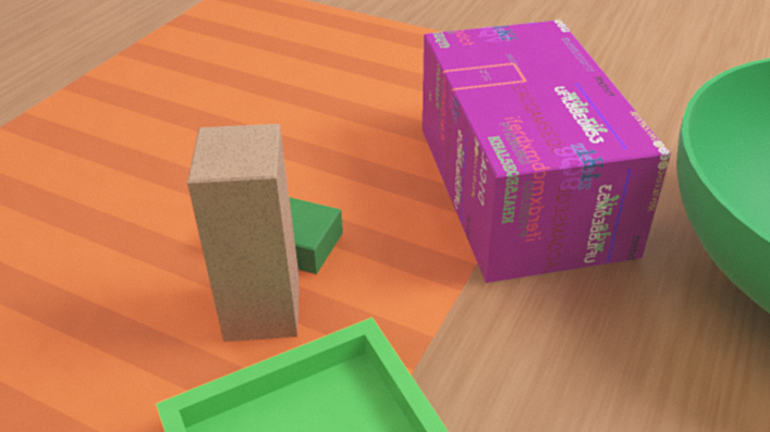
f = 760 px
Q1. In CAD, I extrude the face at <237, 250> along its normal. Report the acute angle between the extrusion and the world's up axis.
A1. 90°

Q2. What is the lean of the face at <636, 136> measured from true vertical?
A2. 90°

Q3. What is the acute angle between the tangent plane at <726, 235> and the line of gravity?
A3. 7°

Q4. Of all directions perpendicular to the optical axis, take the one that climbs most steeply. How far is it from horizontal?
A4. 49°

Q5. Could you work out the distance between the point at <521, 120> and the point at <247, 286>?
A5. 13.8 cm

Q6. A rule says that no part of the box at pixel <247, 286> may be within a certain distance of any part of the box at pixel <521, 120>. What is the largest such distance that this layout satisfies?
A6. 8.2 cm

